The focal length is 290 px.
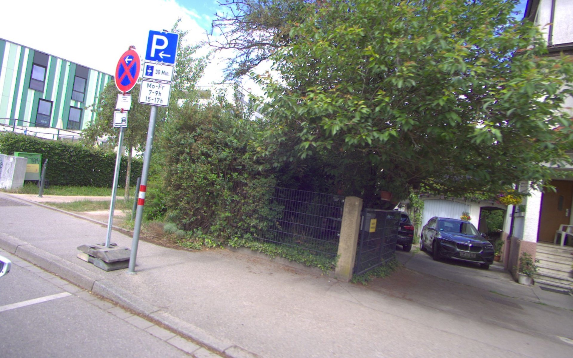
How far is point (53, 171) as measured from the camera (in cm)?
1187

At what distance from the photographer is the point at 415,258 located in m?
10.4

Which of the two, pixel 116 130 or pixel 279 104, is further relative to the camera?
pixel 116 130

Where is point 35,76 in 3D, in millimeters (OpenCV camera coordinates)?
(-28788, -12173, 33639)

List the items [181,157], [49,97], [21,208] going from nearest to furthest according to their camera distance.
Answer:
[181,157], [21,208], [49,97]

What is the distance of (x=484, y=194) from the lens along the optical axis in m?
5.44

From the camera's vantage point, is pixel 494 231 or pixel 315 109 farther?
pixel 494 231

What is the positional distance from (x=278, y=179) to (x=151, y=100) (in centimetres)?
381

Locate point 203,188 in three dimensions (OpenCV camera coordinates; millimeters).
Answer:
(-1704, 31, 5988)

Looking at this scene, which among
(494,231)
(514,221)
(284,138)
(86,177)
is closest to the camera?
(284,138)

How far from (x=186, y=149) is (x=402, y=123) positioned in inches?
163

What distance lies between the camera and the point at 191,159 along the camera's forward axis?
6.08m

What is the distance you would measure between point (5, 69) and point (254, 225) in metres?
37.0

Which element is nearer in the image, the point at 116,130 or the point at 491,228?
the point at 116,130

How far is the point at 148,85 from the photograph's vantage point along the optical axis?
3984 mm

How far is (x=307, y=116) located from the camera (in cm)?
377

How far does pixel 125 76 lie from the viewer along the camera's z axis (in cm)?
416

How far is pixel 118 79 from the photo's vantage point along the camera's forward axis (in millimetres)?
4258

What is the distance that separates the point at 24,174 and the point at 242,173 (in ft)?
28.9

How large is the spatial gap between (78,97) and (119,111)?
3167 centimetres

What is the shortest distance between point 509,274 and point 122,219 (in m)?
12.0

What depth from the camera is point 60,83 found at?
3141 cm

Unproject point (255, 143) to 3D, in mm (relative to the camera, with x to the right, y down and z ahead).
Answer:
(-670, -859, 6048)
